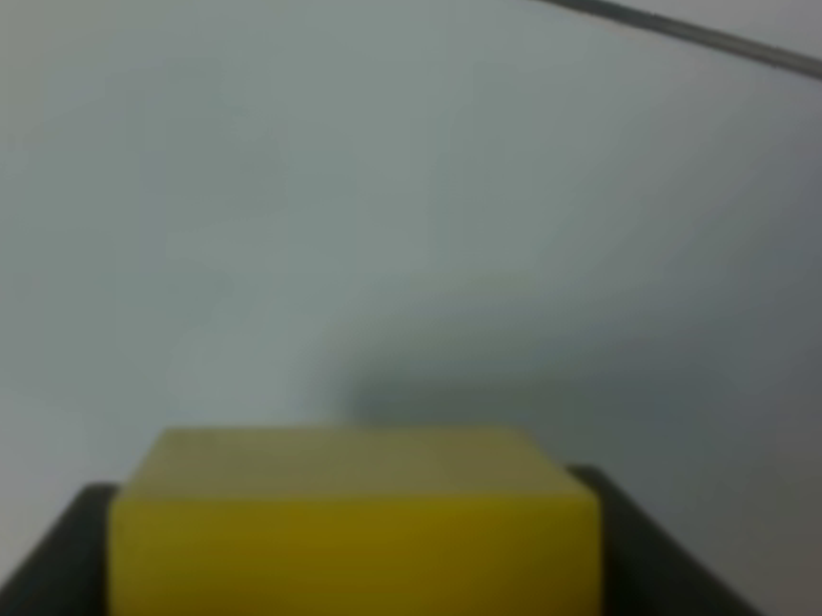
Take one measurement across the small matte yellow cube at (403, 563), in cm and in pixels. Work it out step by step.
True size ≈ 3.9 cm
Edges: (109, 563), (599, 563)
Size in the image = 599 - 109 = 490 px
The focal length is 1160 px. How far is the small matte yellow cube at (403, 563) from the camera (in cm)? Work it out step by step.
Distance from the camera = focal length × true size / size in the image = 1160 × 3.9 / 490 = 9.2 cm
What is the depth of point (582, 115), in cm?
17.5
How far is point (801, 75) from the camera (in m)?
0.168
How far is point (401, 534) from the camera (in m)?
0.092
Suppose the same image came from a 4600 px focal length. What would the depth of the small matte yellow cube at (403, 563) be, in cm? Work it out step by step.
Distance from the camera = focal length × true size / size in the image = 4600 × 3.9 / 490 = 36.6 cm
